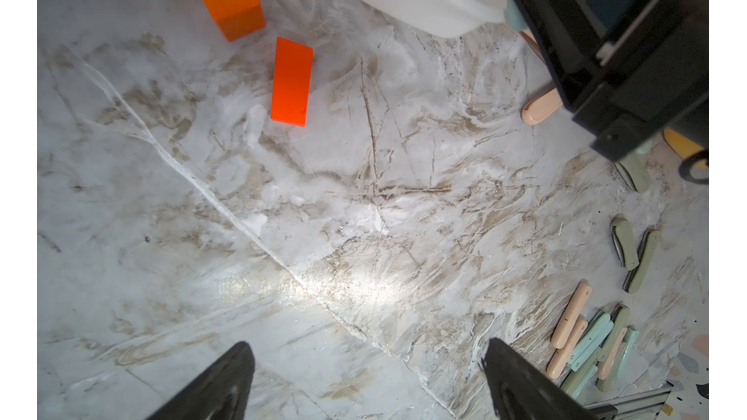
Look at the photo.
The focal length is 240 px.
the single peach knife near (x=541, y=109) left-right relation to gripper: Right.
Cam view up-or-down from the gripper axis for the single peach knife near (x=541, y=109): Up.
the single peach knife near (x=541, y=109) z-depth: 236 mm.
